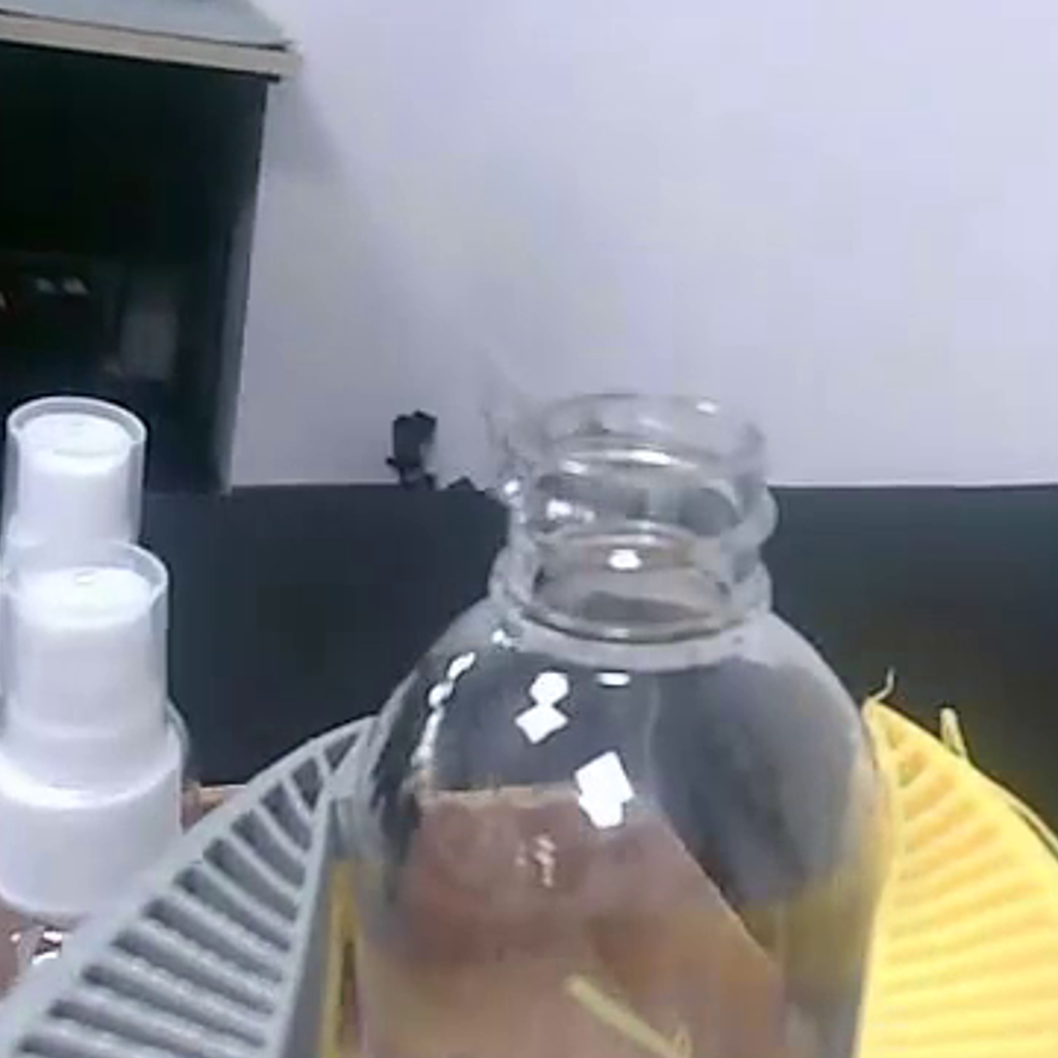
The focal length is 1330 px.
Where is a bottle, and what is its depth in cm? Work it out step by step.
Position in the image: (615, 806)
Endpoints: (342, 818), (883, 818)
Apparent size = 883 - 342 = 541 px
Physical size ≈ 4.4 cm
Depth = focal length · physical size / apparent size = 1330 · 4.4 / 541 = 10.8 cm
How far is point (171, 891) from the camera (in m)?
0.100
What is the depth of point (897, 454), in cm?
107.1
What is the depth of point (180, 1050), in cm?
8.8
